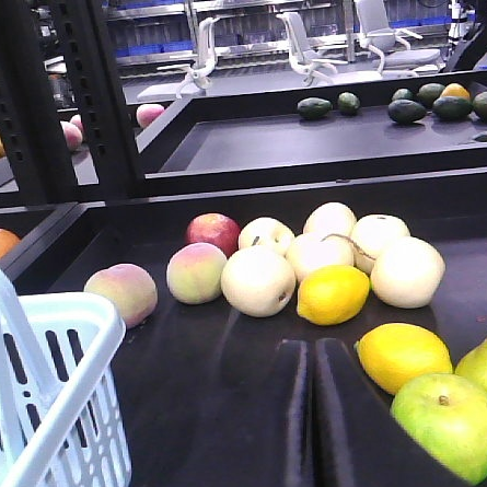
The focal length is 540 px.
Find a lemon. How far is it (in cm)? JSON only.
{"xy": [333, 294], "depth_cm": 58.7}
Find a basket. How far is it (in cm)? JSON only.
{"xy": [45, 456], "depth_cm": 27.7}
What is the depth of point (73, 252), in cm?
78.4
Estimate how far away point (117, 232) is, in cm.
85.7
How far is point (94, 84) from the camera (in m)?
0.796
